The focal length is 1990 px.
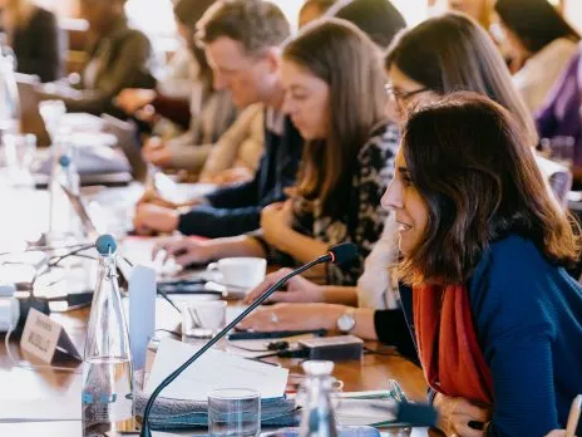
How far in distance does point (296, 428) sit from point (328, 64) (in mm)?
2068

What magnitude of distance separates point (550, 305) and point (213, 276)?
67.0 inches

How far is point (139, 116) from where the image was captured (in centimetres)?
913

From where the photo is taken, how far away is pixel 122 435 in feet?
7.59

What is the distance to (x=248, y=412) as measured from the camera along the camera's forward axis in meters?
2.39

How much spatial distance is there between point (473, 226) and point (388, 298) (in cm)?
122

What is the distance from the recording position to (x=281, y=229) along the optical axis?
4.75 meters

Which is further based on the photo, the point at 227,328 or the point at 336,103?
the point at 336,103

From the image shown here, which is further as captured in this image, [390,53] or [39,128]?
[39,128]

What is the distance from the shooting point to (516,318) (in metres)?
2.52

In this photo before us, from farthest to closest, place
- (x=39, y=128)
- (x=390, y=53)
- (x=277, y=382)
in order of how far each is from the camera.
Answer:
(x=39, y=128) → (x=390, y=53) → (x=277, y=382)

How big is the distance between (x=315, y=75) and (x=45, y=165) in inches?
84.6

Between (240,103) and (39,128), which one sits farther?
(39,128)

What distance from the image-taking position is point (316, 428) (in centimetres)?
157

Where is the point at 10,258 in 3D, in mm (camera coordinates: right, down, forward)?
(-607, 85, 4309)

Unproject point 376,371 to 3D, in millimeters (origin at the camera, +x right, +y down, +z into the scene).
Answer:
(134, 238, 3105)

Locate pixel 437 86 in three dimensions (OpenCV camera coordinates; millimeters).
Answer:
(274, -248, 3740)

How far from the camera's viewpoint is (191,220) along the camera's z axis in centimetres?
537

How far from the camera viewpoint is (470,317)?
2.65 m

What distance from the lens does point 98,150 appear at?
645 cm

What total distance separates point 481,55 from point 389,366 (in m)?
0.84

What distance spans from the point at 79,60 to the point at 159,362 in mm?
10931

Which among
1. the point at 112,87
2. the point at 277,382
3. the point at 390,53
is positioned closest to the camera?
the point at 277,382
